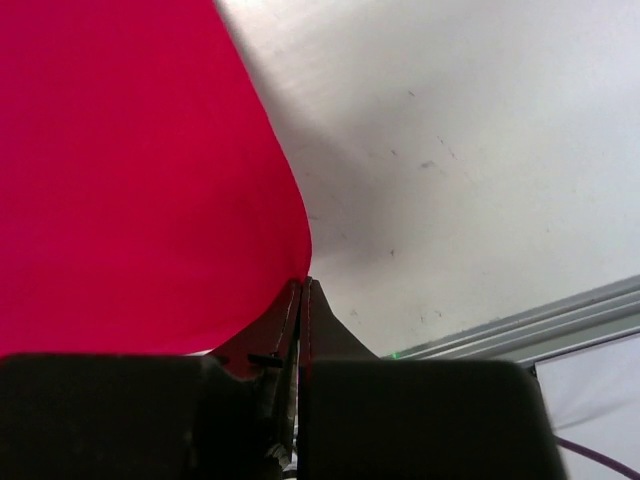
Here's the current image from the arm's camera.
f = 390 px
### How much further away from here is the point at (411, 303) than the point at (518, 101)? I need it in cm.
6.9 cm

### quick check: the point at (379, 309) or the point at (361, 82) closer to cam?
the point at (361, 82)

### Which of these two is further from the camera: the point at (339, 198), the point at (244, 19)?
the point at (339, 198)

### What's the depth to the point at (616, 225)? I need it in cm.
22.3 cm

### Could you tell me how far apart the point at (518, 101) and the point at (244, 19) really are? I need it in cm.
12.7 cm

